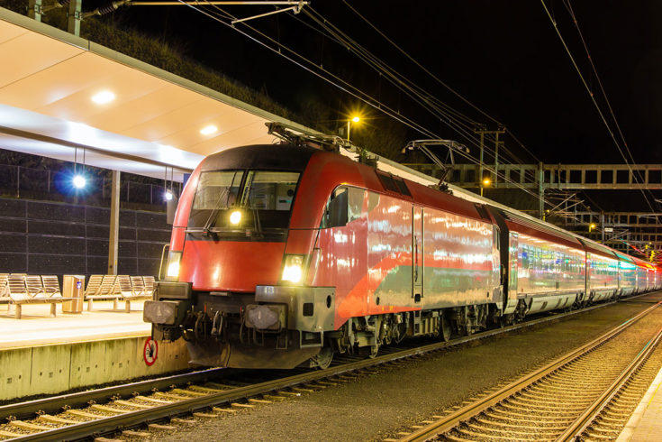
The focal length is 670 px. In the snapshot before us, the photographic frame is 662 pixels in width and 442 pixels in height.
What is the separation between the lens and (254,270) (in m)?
9.19

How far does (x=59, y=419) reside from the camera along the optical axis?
23.1ft

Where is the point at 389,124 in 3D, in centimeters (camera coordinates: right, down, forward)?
(411, -679, 4700)

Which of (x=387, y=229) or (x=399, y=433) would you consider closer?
(x=399, y=433)

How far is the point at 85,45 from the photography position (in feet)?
36.5

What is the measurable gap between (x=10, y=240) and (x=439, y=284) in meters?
11.7

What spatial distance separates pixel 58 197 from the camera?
63.6 feet

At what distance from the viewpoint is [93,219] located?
2050 centimetres

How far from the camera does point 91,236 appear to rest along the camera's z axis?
2050 cm

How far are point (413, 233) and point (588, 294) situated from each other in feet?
80.4

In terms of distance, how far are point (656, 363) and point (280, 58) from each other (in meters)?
29.8

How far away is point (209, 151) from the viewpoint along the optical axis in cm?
1666

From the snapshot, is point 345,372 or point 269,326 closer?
point 269,326

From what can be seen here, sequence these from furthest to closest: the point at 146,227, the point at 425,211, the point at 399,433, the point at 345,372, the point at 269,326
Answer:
1. the point at 146,227
2. the point at 425,211
3. the point at 345,372
4. the point at 269,326
5. the point at 399,433

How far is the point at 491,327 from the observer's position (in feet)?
67.5

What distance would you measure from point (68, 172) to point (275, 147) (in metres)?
12.8

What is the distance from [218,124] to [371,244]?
20.3 feet

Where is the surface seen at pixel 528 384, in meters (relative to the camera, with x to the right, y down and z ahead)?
(3.07, 2.55, 10.45)

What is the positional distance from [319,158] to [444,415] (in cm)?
406

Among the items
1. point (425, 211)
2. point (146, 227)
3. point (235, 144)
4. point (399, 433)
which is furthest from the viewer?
point (146, 227)

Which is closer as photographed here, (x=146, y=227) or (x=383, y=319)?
(x=383, y=319)

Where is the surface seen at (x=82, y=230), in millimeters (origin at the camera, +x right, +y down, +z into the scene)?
(-7495, 285, 20203)

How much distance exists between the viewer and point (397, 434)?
23.2ft
